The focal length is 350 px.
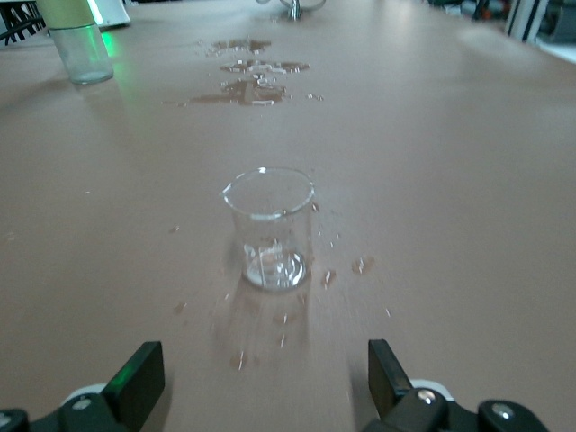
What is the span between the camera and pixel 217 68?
0.619m

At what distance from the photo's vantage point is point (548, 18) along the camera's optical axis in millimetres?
668

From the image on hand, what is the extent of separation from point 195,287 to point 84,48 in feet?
1.782

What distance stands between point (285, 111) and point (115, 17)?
2.929 feet

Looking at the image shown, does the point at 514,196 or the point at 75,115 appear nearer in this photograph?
the point at 514,196

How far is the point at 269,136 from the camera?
38.8 cm

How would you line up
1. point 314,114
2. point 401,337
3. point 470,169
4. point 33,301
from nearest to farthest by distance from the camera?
1. point 401,337
2. point 33,301
3. point 470,169
4. point 314,114

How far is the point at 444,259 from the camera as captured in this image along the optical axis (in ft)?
0.746

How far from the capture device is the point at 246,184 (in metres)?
0.312

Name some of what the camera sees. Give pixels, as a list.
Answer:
- small clear glass beaker (268, 229)

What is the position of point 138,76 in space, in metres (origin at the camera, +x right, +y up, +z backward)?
(-0.270, 0.252, -0.615)

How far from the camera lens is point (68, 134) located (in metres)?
0.426

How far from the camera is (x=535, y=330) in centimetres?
18.3

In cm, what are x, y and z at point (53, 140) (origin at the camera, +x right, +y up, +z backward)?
(-28.4, 9.2, -41.4)

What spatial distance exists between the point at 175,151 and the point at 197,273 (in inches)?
7.42

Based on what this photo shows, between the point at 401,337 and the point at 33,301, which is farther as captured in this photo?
the point at 33,301

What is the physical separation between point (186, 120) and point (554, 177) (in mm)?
396

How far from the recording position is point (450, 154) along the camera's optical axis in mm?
334
